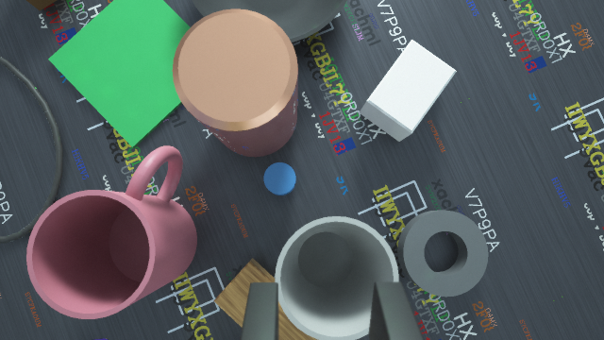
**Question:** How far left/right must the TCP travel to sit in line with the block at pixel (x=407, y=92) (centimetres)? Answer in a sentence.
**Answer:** Measured left/right from the fingertips, the block at pixel (x=407, y=92) sits 7.2cm to the right.

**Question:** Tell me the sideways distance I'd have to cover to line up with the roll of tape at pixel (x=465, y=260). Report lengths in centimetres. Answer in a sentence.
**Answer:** The horizontal offset in the image from the tool tip to the roll of tape at pixel (x=465, y=260) is 11.7cm to the right.

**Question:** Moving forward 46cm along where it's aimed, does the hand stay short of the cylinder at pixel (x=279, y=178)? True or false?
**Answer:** false

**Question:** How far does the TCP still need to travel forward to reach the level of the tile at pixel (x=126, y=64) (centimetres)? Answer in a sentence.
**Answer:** Ignoring sideways offset, the tile at pixel (x=126, y=64) is ahead of the fingertips along the approach axis by 25.7cm.

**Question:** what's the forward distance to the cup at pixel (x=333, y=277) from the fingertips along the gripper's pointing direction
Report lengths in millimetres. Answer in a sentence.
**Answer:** Only counting the approach direction, the cup at pixel (x=333, y=277) is forward of the fingertip plane by 167mm.

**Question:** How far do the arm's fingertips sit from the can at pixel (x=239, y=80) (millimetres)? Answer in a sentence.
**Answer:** The can at pixel (x=239, y=80) lies roughly 139mm from the fingertips.

